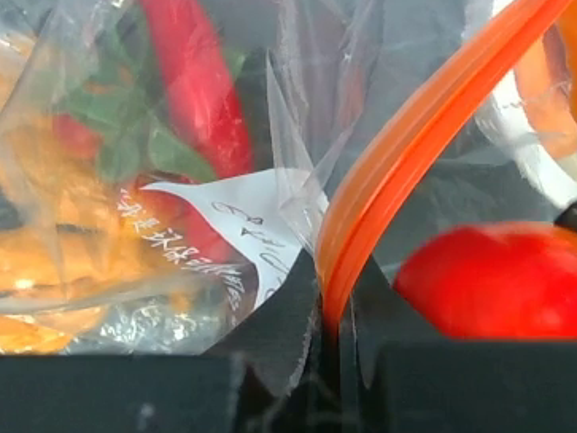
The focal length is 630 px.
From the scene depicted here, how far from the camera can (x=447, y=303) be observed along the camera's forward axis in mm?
105

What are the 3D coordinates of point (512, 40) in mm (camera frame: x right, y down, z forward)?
(37, -29, 98)

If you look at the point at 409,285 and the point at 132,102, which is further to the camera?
the point at 132,102

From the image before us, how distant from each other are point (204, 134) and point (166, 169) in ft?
0.070

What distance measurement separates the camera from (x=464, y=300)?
104mm

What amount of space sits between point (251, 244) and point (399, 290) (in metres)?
0.152

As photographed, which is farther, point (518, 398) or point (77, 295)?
point (77, 295)

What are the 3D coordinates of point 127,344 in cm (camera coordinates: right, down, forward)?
(-7.0, 5.5, 28.5)

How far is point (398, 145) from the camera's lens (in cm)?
10.2

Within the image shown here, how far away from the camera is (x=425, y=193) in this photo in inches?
12.25

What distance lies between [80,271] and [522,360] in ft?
0.844

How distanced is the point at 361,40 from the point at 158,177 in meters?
0.112

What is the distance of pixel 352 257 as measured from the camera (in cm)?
10.5

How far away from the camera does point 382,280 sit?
4.35 inches

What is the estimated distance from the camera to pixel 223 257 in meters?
0.269

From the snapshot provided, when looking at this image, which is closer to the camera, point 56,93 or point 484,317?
point 484,317

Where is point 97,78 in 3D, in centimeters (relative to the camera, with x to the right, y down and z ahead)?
(-7.9, -5.8, 26.7)

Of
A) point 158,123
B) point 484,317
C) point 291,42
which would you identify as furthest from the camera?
point 291,42

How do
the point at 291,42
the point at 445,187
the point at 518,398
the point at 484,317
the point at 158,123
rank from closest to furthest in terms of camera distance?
the point at 518,398 → the point at 484,317 → the point at 158,123 → the point at 291,42 → the point at 445,187

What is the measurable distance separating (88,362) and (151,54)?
247 mm

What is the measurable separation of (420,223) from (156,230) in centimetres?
12.9

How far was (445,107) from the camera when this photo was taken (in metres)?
0.099

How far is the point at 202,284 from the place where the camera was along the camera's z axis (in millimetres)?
276
